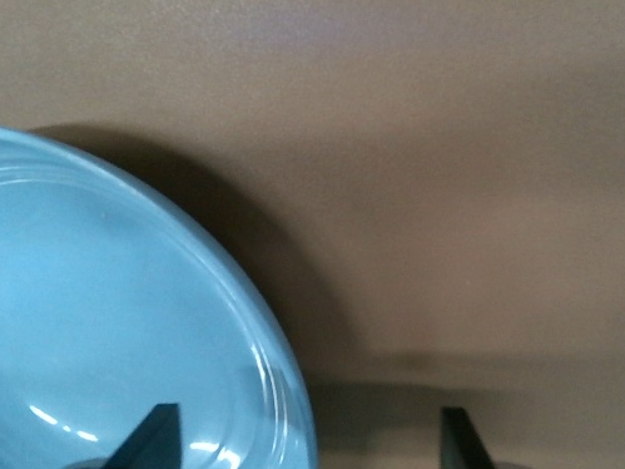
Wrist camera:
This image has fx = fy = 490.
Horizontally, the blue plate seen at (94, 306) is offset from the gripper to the left.
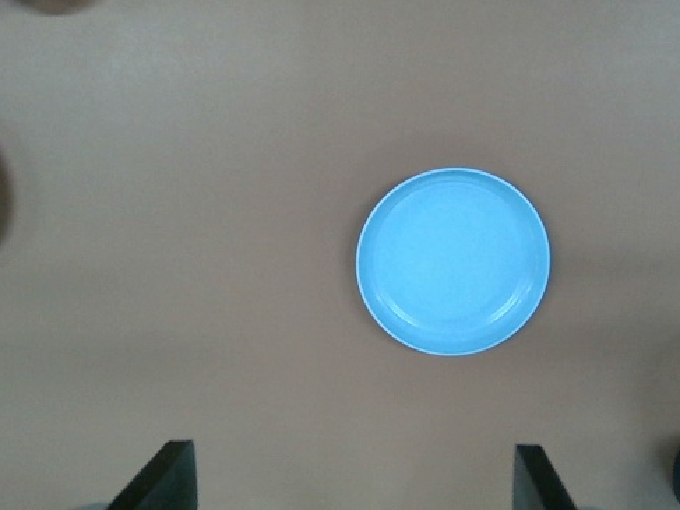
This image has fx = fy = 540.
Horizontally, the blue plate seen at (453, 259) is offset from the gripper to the right.
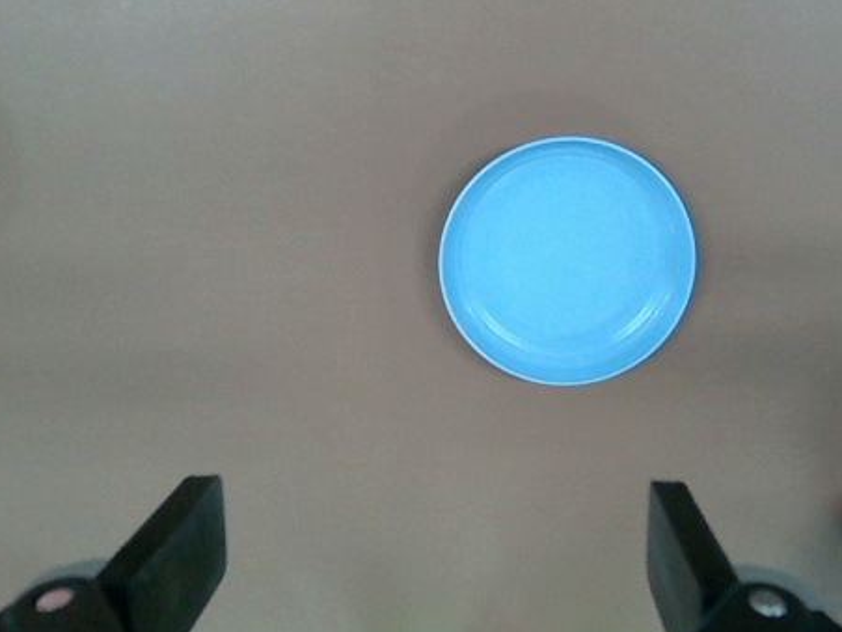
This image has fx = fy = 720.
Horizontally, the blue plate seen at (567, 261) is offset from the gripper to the right.
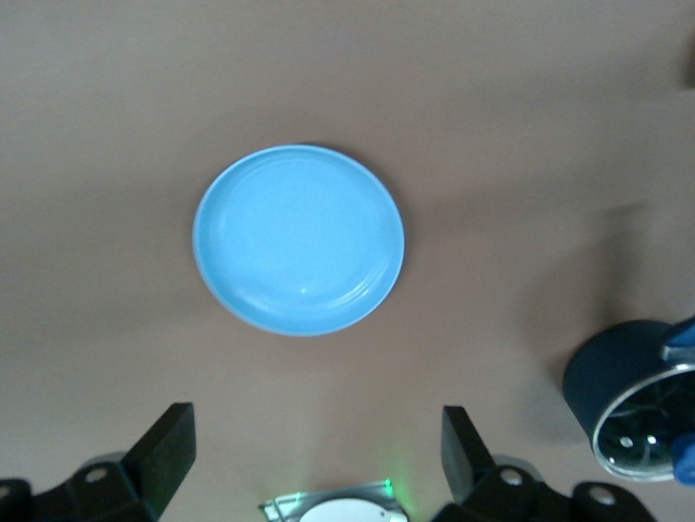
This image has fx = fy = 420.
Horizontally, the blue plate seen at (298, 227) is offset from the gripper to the left.
